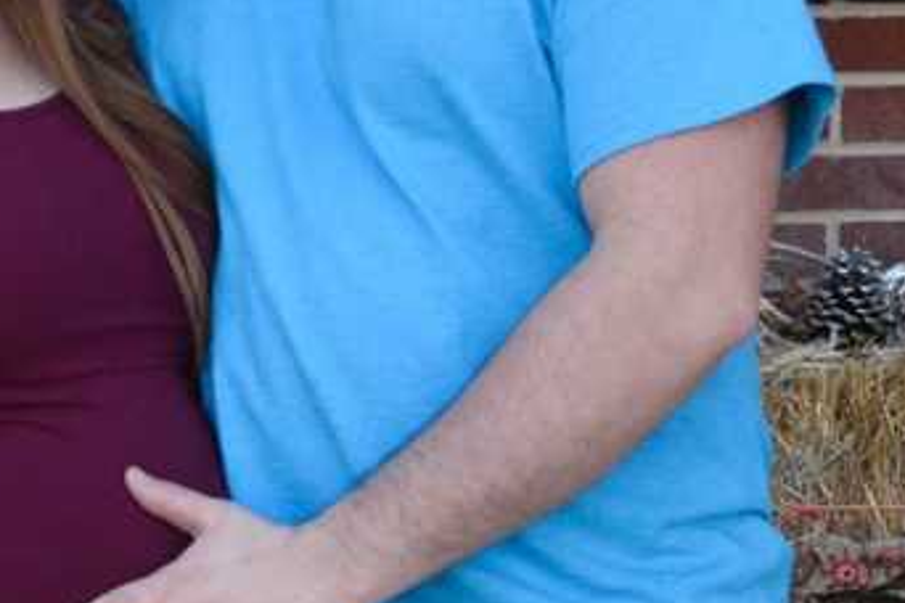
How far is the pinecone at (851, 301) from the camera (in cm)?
418.0
